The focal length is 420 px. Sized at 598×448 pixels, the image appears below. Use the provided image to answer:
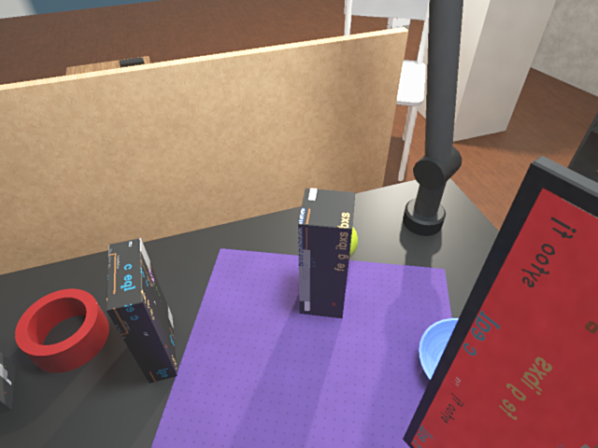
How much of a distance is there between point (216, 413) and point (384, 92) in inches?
30.68

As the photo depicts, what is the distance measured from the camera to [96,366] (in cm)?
58.5

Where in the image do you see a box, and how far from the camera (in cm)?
(324, 251), 53.2 cm

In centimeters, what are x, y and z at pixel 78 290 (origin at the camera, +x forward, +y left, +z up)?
(61.7, 32.1, -9.7)

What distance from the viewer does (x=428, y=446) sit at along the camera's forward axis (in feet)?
1.242

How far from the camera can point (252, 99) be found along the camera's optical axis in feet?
2.967

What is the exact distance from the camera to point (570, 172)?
0.174m

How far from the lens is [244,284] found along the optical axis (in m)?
0.681

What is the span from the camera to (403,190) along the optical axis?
838 mm

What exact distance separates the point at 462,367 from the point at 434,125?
0.423 meters

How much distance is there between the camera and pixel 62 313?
2.061 ft

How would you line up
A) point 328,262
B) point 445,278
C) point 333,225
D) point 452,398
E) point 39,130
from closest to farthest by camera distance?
1. point 452,398
2. point 333,225
3. point 328,262
4. point 445,278
5. point 39,130

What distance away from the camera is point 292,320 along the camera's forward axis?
0.632m

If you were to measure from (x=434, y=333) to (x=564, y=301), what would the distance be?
41.5cm

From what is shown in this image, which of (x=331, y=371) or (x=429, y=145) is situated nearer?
(x=331, y=371)

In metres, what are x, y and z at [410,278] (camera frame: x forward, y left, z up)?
(0.685, -0.180, -0.088)

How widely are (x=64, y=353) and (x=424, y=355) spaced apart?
1.553 feet

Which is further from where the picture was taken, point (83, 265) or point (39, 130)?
point (39, 130)
